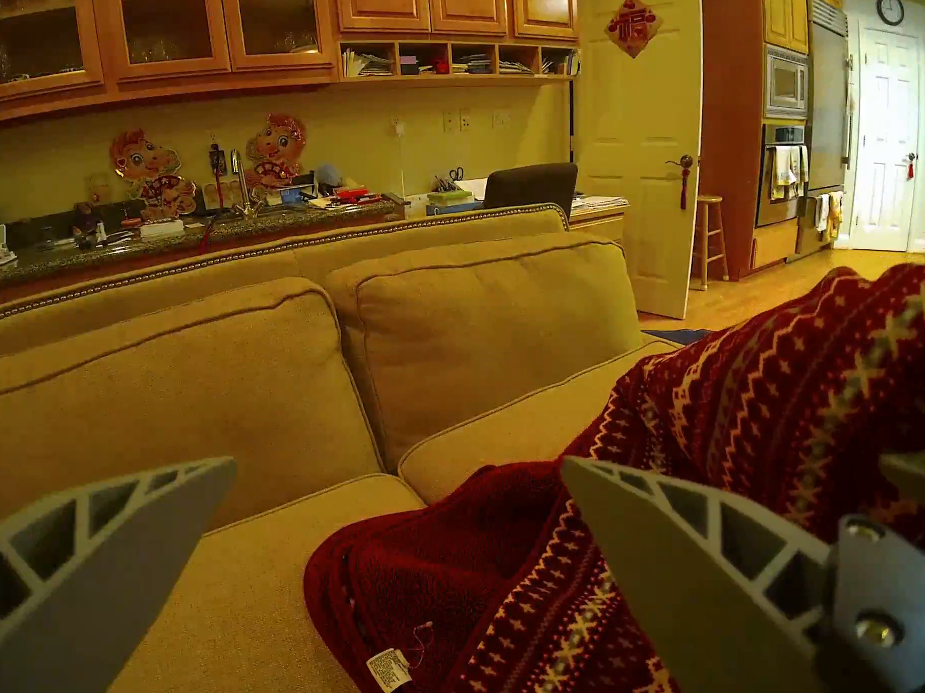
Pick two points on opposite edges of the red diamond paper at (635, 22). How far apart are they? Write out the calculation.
Physical size ≈ 25.6 cm
Opposite edges: (618, 45), (648, 6)
Size in pixels = √((648 - 618)² + (45 - 6)²) = 49 px
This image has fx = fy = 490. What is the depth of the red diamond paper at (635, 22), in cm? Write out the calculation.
Depth = focal length · physical size / size in pixels = 490 · 25.6 / 49 = 256.0 cm
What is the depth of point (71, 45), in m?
1.46
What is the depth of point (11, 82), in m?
1.38
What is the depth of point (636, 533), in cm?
8.5
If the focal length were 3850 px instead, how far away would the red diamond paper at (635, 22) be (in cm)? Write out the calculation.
Depth = focal length · physical size / size in pixels = 3850 · 25.6 / 49 = 2011.4 cm
